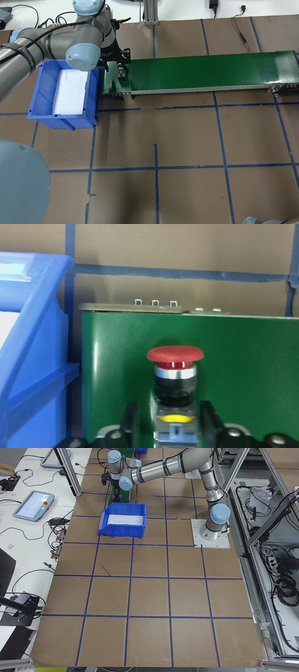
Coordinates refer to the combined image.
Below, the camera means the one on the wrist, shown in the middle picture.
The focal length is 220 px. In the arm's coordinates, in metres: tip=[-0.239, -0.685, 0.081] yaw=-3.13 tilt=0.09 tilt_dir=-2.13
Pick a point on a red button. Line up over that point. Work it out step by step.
Red button: at (175, 355)
Going straight down, the gripper lands at: (167, 414)
Offset right in the picture ≈ 0.005 m
Offset up in the picture ≈ 0.045 m
Picture right, in the arm's axes = (cos(yaw), sin(yaw)) = (cos(-3.13), sin(-3.13)) = (-1.000, -0.012)
Picture up, in the arm's axes = (-sin(yaw), cos(yaw)) = (0.012, -1.000)
Move = offset right × picture right + offset up × picture up = 0.005 × (-1.000, -0.012) + 0.045 × (0.012, -1.000) = (-0.004, -0.045) m
Target = tip + move = (-0.239, -0.685) + (-0.004, -0.045) = (-0.243, -0.730) m
Distance to move = √((-0.004)² + (-0.045)²) = 0.045 m
Lined up before the move (within 0.02 m)? 0.045 ≥ 0.02, so no
